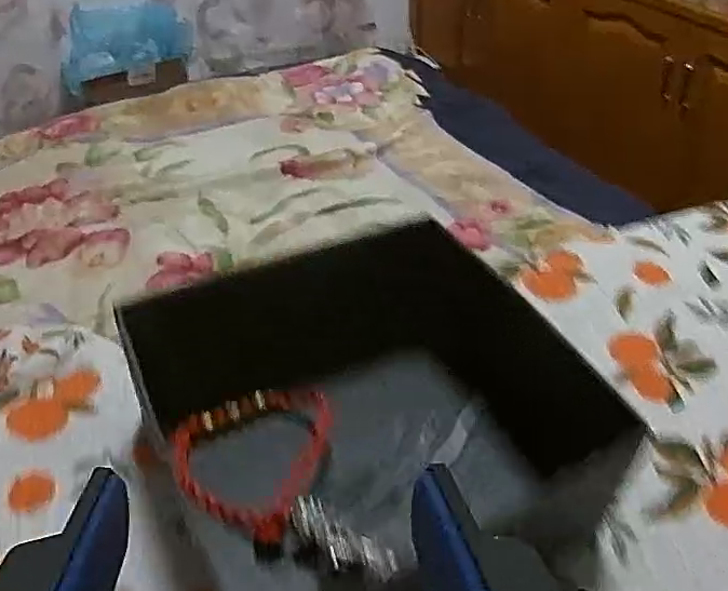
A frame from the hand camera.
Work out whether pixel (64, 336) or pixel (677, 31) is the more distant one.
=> Pixel (677, 31).
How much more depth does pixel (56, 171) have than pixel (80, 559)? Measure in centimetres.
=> 98.4 centimetres.
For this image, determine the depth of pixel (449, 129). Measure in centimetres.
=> 119.5 centimetres.
